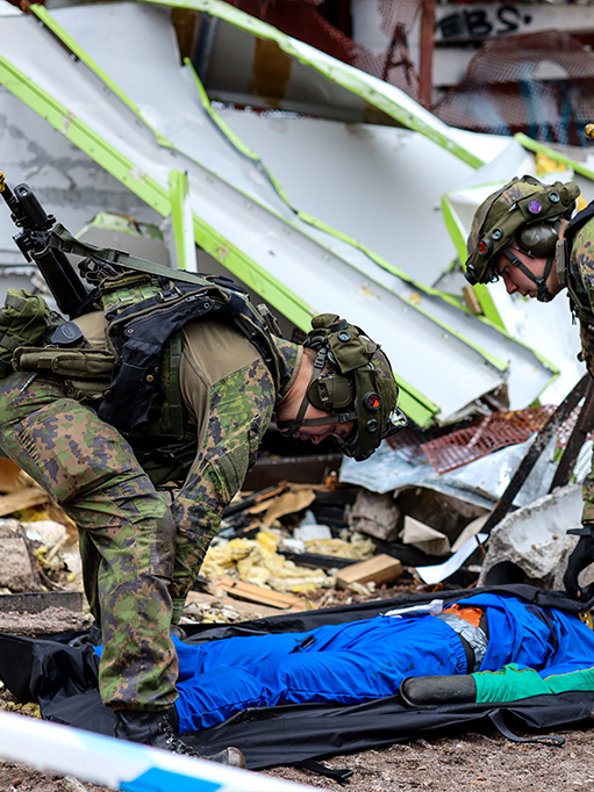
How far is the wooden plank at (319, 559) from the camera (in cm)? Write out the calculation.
Opposite edges: (278, 552), (356, 563)
Real span ≈ 36.6 cm
Span in pixels = sqrt((356 - 278)^2 + (563 - 552)^2) = 79 px
Focal length ≈ 2060 px
Distance = focal length * real span / span in pixels = 2060 * 36.6 / 79 = 954.4 cm
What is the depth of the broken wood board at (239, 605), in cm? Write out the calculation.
Opposite edges: (186, 599), (285, 613)
Real span ≈ 40.1 cm
Span in pixels = sqrt((285 - 186)^2 + (613 - 599)^2) = 100 px
Distance = focal length * real span / span in pixels = 2060 * 40.1 / 100 = 826.1 cm
